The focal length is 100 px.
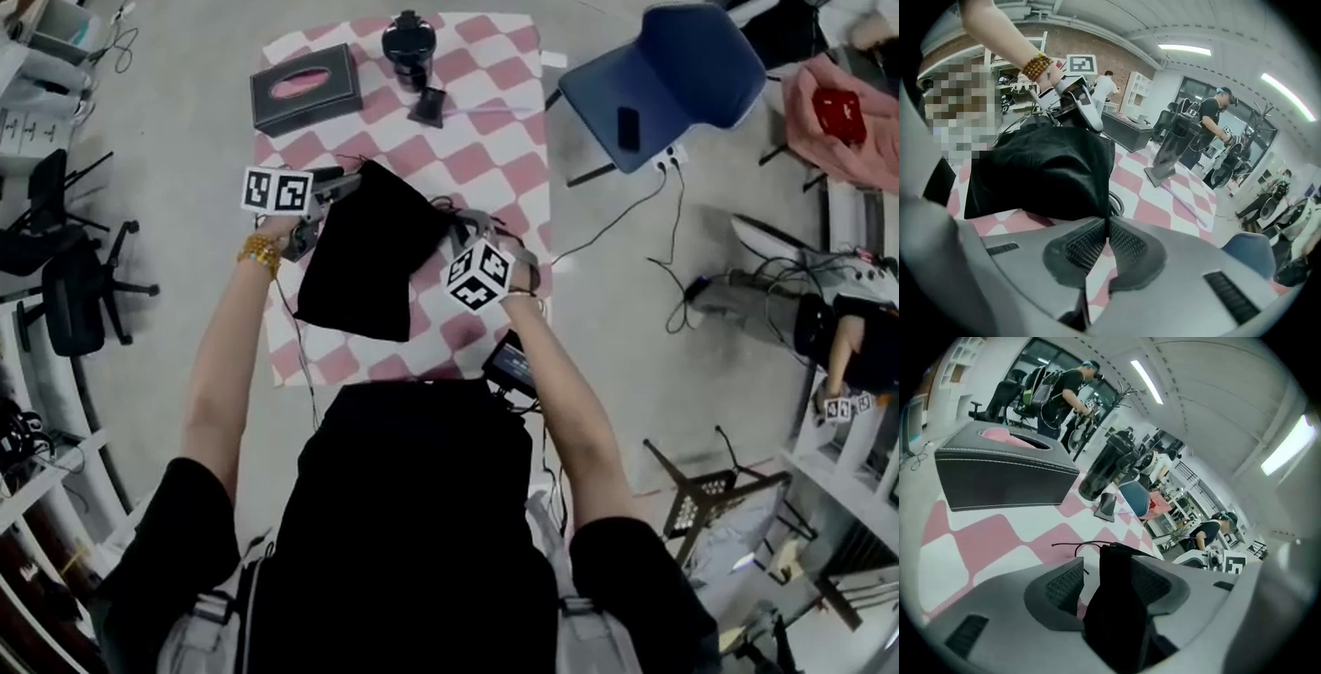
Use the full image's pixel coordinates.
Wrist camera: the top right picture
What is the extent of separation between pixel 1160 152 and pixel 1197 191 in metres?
0.202

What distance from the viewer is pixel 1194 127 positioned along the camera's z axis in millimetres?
201

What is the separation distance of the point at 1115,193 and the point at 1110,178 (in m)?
0.045

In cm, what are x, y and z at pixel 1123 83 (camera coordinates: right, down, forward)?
(48.5, -282.6, 274.1)

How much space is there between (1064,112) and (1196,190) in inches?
18.97

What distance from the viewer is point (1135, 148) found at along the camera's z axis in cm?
36.7

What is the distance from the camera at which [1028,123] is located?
1.140m

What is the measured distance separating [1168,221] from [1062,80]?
365 millimetres

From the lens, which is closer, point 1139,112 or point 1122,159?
point 1122,159

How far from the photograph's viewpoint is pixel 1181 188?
0.278 metres

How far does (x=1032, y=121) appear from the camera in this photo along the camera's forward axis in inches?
45.49

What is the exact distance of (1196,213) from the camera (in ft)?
0.690

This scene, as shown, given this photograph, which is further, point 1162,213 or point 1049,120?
point 1049,120

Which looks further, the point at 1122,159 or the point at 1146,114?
the point at 1146,114

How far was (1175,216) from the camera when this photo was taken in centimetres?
19.6

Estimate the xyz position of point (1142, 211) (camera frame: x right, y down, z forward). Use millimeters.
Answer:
(70, 92, 192)

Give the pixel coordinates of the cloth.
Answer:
(1044, 170)

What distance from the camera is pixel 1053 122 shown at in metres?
1.376
